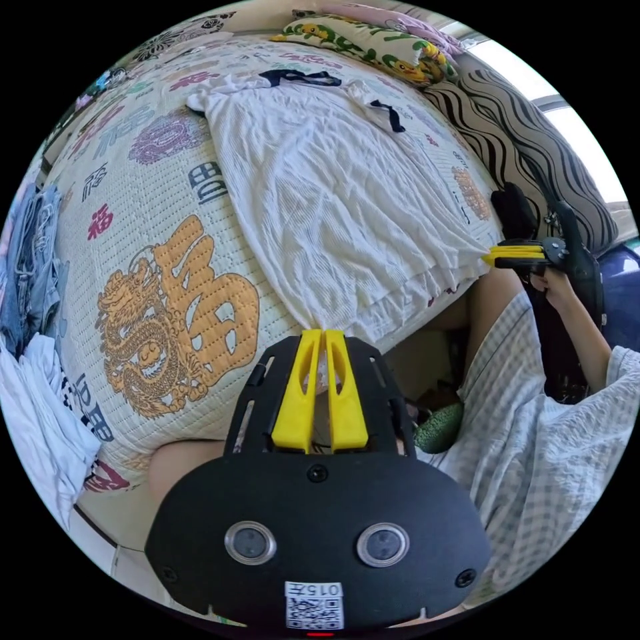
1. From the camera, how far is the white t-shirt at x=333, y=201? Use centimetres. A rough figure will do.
It's about 18 cm away.
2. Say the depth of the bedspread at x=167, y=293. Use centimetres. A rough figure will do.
Roughly 13 cm from the viewpoint.
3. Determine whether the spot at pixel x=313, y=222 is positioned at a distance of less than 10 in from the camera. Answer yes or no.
Yes
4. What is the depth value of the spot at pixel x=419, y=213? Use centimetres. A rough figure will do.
The spot at pixel x=419, y=213 sits about 22 cm away.
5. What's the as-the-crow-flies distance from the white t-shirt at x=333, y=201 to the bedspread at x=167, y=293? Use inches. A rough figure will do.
My estimate is 7 in.
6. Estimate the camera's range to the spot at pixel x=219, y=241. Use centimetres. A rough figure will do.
About 14 cm.
